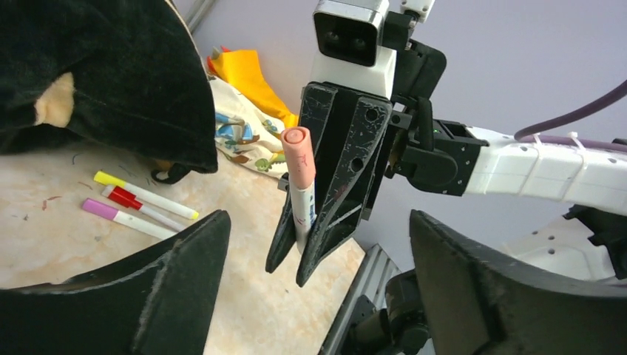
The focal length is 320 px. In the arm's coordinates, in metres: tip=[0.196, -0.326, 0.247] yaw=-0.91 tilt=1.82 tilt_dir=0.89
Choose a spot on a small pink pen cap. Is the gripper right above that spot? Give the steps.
Small pink pen cap: at (294, 136)
Going straight down, the gripper lands: below the picture
Gap right in the picture ≈ -0.034 m
Gap up in the picture ≈ 0.002 m
Picture right, in the arm's axes = (cos(yaw), sin(yaw)) = (cos(-0.91), sin(-0.91)) = (0.614, -0.790)
Picture up, in the arm's axes = (-sin(yaw), cos(yaw)) = (0.790, 0.614)
Move = gap right · picture right + gap up · picture up = -0.034 · (0.614, -0.790) + 0.002 · (0.790, 0.614) = (-0.019, 0.028) m
Goal = tip + move = (0.196, -0.326) + (-0.019, 0.028) = (0.177, -0.298) m
Length of the move = √((-0.019)² + 0.028²) = 0.034 m
Lined up (within 0.02 m)? 0.034 ≥ 0.02, so no
